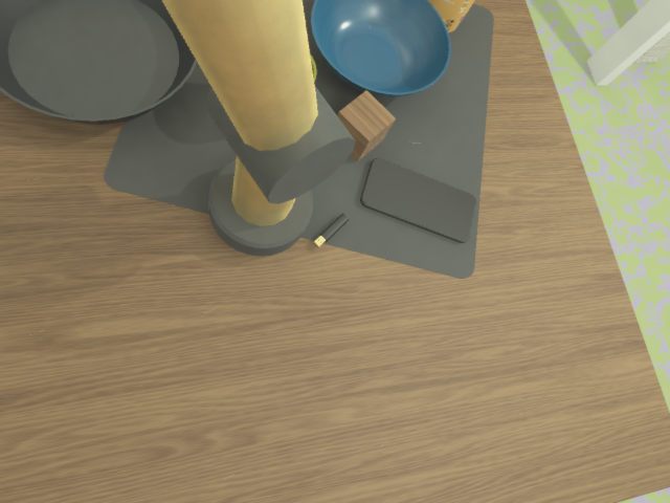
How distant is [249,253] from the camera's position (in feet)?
1.85

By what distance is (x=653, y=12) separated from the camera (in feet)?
6.11

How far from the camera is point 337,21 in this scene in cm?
69.3

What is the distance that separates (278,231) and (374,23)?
358 millimetres

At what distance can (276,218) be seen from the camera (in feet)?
1.77

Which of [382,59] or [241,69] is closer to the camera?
[241,69]

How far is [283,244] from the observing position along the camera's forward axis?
0.55 metres

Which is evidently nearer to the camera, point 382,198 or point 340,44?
point 382,198

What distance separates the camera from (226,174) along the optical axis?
56.0 cm

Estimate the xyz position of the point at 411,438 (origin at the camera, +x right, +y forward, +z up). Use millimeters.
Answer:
(83, 552, -202)

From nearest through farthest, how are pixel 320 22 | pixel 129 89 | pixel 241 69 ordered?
1. pixel 241 69
2. pixel 129 89
3. pixel 320 22

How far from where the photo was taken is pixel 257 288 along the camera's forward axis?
1.851ft

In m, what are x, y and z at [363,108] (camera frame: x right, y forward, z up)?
(0.035, 0.614, 0.172)

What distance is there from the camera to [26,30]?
592 mm

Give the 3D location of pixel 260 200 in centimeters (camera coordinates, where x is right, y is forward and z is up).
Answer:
(-7.2, 49.3, 4.9)

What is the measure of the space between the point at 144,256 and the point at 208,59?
333mm

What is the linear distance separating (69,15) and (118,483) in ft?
1.74

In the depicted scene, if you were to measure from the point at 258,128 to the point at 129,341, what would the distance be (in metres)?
0.29

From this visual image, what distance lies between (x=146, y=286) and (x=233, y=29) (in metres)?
0.37

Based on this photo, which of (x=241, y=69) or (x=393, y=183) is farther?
(x=393, y=183)

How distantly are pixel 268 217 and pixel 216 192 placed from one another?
0.225 feet

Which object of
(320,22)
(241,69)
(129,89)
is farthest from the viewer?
(320,22)

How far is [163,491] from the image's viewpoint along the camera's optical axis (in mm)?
481
